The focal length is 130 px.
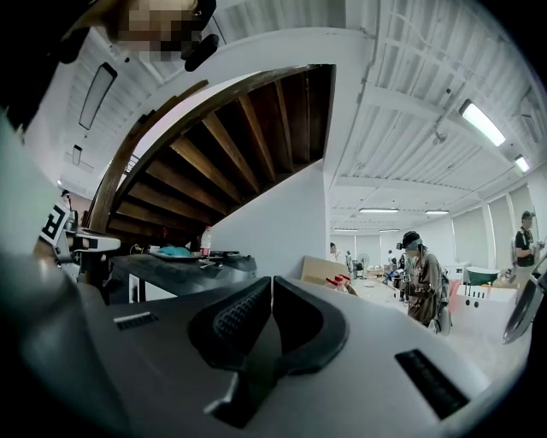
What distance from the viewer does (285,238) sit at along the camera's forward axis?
5.262 ft

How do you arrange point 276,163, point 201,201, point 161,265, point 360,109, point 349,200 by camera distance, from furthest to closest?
point 349,200 > point 276,163 > point 201,201 > point 360,109 > point 161,265

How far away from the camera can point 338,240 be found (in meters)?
5.48

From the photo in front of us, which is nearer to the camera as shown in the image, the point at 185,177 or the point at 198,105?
the point at 198,105

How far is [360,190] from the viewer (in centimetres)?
252.3

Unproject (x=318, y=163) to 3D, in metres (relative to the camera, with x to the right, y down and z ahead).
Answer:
(0.663, -0.759, 1.773)

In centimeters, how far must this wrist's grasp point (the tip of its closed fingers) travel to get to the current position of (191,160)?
107.9

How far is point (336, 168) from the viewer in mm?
1707

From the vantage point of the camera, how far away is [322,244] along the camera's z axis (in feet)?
5.01

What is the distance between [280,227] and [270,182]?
2.034 feet

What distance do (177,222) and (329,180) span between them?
2308 millimetres

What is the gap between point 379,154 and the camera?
1.53 metres

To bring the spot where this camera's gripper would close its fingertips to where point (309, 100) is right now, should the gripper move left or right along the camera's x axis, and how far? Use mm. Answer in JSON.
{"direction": "right", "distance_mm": 351}

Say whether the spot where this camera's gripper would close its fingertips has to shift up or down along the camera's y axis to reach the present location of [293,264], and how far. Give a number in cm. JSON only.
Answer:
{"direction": "down", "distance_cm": 55.3}

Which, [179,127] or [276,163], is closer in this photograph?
[179,127]

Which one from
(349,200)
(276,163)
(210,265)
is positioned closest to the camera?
(210,265)

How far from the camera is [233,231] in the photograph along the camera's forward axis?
171.8cm

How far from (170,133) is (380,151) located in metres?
2.44

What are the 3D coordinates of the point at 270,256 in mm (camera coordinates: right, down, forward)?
(-35, 514, 1582)

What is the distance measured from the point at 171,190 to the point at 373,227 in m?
6.15

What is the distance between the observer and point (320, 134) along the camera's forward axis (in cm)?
136.7

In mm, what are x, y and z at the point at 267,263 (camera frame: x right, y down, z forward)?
(-78, 600, 1568)

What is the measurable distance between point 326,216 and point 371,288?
15.486 feet

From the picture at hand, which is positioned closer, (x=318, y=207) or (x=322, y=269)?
(x=322, y=269)

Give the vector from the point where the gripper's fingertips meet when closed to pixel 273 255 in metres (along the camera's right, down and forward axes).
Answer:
(0.005, 0.449, 1.473)

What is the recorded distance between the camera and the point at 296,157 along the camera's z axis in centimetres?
162.3

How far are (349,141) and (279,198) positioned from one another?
3.575 feet
